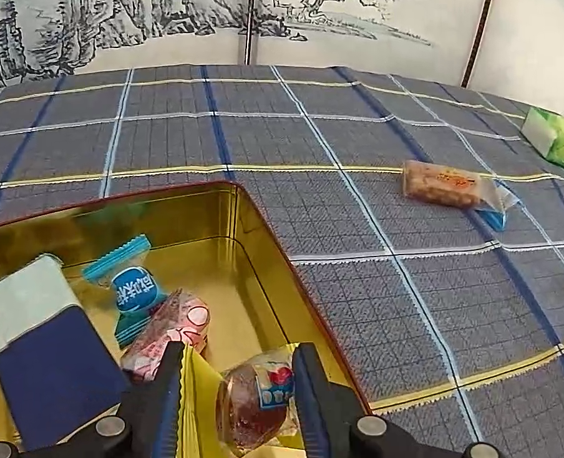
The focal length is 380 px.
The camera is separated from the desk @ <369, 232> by 29 centimetres.
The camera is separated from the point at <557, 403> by 19 centimetres.
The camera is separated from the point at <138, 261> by 21 centimetres.
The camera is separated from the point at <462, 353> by 22 centimetres.
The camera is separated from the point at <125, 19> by 54 centimetres.
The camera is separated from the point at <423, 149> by 41 centimetres.
